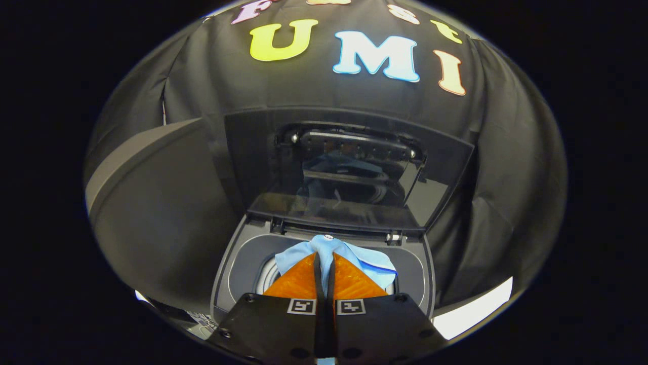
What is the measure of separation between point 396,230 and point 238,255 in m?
0.29

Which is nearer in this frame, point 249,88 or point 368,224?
point 368,224

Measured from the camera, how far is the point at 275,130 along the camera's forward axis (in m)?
0.18

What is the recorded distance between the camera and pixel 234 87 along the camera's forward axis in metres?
0.52

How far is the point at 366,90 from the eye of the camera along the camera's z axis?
0.54 m

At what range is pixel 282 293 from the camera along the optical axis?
7.3cm

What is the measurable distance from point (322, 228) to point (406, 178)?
0.555 ft

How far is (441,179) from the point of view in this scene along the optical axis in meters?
0.20

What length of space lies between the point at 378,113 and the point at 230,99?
0.67 m

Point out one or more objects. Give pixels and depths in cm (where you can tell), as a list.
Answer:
- light blue garment [369,264]
- washing machine [238,264]: 22.8 cm

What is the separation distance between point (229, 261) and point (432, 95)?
0.89 m

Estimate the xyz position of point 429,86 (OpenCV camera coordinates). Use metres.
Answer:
(0.424, -0.492, 0.457)

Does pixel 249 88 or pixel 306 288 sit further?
pixel 249 88

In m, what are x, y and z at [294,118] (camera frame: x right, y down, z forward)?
(-0.038, -0.092, 0.171)

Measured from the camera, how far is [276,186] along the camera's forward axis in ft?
0.80

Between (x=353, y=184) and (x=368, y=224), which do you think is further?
(x=368, y=224)

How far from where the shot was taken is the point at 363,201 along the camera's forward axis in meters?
0.25

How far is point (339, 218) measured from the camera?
0.912ft
